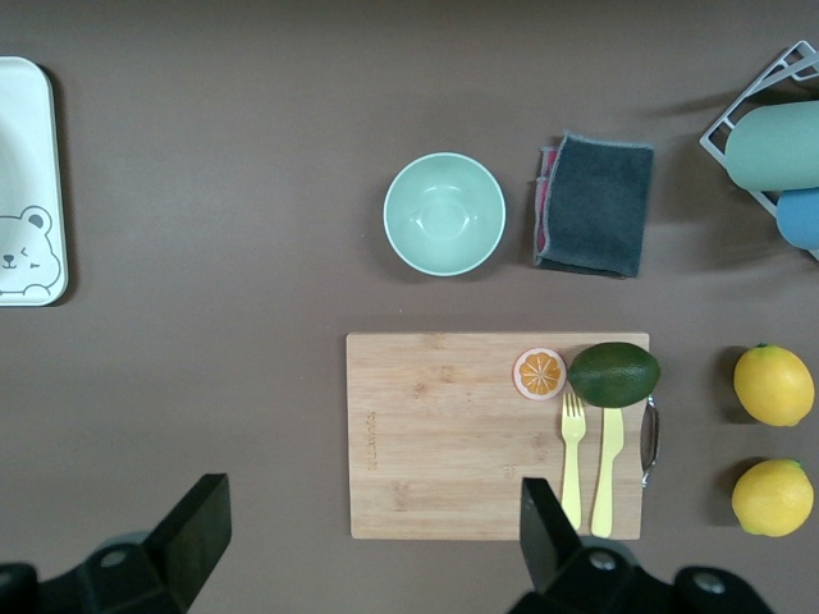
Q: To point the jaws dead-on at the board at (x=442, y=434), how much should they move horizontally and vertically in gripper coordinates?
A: right: 47 mm / down: 123 mm
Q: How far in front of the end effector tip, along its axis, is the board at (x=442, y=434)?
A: 373 mm
